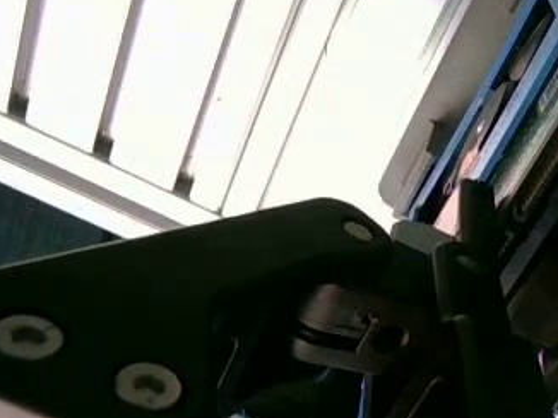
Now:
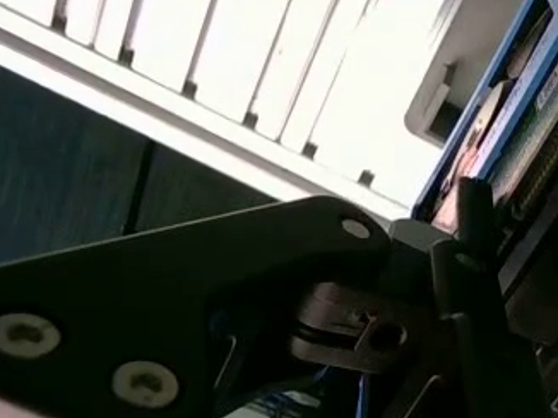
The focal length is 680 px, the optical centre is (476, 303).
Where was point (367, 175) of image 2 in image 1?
hidden
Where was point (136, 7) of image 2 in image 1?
[28, 42]
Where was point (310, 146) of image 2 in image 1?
hidden
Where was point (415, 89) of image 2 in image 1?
[394, 145]
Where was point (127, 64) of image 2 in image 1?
[24, 113]
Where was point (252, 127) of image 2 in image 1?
[186, 195]
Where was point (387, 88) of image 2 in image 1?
[358, 145]
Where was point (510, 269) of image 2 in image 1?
moved
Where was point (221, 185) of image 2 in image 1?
hidden
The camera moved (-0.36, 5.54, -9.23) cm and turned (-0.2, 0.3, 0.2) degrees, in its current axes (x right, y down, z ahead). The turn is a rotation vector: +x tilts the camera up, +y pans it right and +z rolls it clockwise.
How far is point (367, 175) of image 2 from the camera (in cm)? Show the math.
Same point in image 1: hidden, so can't triangulate
Depth by eye: about 44.1 cm
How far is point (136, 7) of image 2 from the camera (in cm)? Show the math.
Same point in image 1: (28, 42)
Lens distortion: too large to triangulate
Depth by eye: about 38.9 cm
